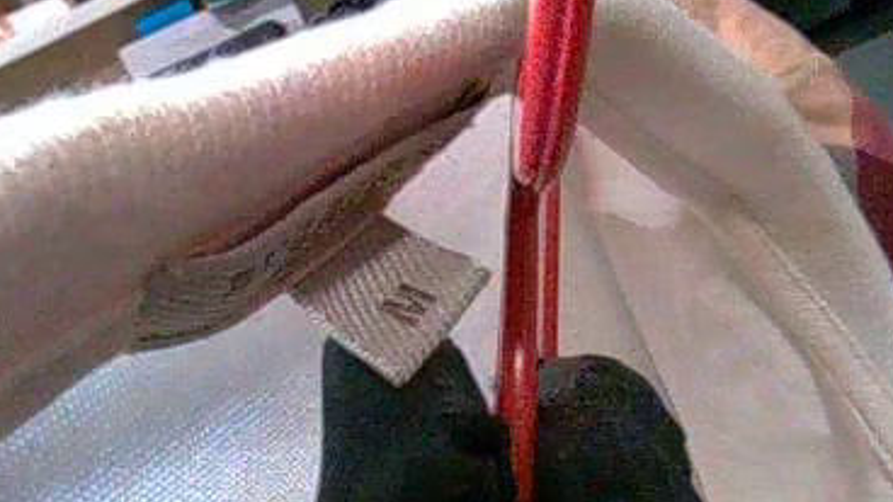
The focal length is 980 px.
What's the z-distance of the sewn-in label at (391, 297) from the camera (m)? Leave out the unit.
0.079
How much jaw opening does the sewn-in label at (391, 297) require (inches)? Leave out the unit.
0.4
